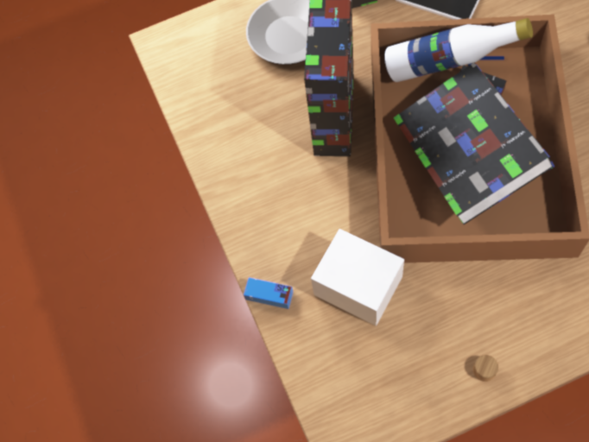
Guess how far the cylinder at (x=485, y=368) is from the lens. 3.8 ft
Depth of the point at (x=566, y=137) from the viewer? 4.1 ft
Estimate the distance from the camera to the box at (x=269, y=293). 4.1 ft
